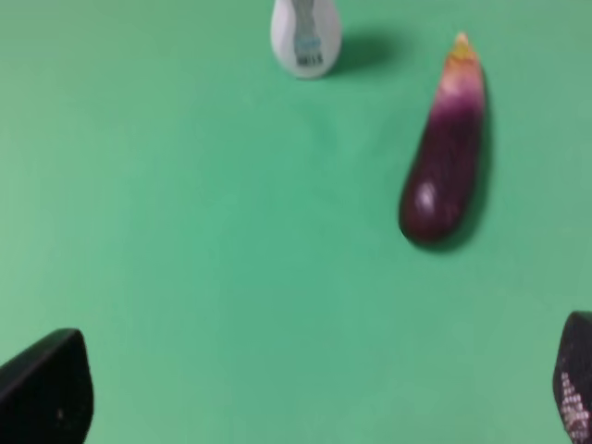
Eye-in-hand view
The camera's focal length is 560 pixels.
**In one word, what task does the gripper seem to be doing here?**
Picking

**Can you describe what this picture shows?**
A purple eggplant lies on a plain green surface near a white rounded object at the top edge, with two dark gripper fingers visible at the lower corners.

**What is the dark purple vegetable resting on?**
A green surface

**I'm checking: the spot at pixel column 400, row 238 further than 11 in from the camera? True or false?**
true

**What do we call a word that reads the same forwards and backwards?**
It is called a palindrome.

**The spot at pixel column 172, row 254 — depth in inches?**
approx. 14.6 in

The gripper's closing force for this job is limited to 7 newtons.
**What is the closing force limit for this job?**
7 newtons

